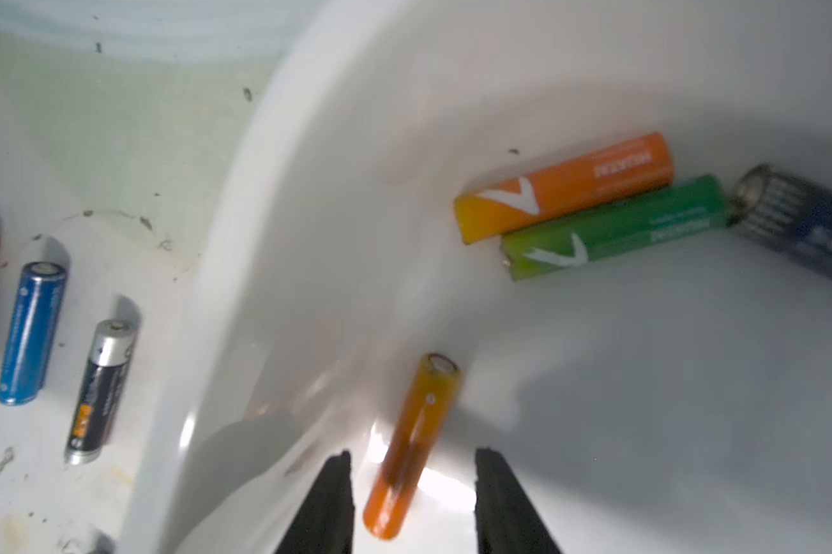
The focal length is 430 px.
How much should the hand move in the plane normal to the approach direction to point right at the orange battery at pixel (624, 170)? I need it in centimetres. You'd move 4.6 cm to the right and 5.7 cm up.
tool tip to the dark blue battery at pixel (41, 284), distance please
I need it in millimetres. Roughly 120 mm.
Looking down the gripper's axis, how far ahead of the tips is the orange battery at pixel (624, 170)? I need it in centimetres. Still 2.2 cm.
